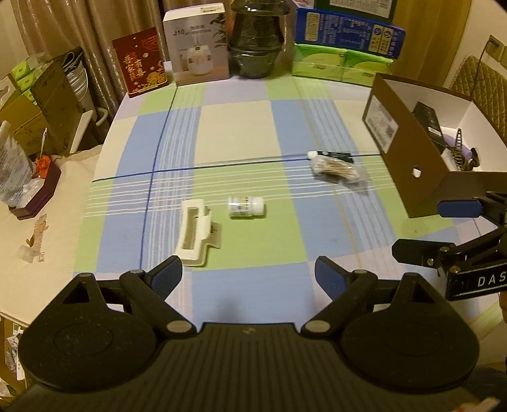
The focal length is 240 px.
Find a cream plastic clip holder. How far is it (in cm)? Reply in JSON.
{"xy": [195, 234], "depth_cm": 29.4}
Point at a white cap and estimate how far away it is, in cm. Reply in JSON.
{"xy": [312, 155], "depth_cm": 37.8}
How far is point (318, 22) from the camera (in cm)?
40.0
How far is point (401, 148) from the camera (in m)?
0.321
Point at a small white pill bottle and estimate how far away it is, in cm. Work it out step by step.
Position in the image: (246, 207)
Endpoints: (227, 206), (265, 206)
Span in the image = 265 - 227 = 38 px
True span ≈ 4.9 cm
Depth = focal length × true span / span in the image = 240 × 4.9 / 38 = 30.9 cm
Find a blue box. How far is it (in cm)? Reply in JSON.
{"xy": [348, 32], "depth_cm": 40.9}
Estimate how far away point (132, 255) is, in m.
0.296
